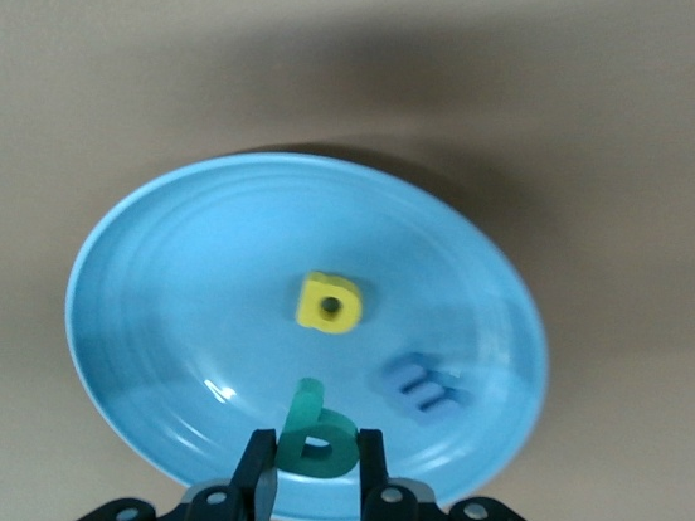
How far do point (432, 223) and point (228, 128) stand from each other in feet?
0.269

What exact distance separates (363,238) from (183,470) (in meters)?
0.157

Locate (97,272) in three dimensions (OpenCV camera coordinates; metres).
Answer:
(-0.101, 0.005, 0.195)

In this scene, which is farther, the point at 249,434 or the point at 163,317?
the point at 249,434

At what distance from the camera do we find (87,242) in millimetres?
180

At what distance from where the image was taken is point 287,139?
179mm

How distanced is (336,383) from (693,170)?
0.540 ft

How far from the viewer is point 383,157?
17.9 centimetres

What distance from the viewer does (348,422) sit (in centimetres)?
16.2

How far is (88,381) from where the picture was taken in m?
0.214

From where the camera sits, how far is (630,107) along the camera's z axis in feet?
0.534

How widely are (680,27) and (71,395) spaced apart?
1.016ft

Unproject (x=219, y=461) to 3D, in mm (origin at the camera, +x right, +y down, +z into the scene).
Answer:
(-67, 105, 252)

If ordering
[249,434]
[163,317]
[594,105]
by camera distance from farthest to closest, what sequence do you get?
[249,434] > [163,317] > [594,105]

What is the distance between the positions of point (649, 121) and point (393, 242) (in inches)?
3.77

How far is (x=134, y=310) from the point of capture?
21.4cm

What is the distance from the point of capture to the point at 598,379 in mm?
219

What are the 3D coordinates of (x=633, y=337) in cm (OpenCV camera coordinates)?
(12.2, 3.3, 20.6)

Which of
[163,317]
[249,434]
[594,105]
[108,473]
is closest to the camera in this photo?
[594,105]

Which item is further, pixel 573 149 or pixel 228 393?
pixel 228 393

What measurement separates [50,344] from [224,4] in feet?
0.608

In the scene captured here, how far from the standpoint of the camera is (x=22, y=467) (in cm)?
29.6

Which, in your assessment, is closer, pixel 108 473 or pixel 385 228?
pixel 385 228
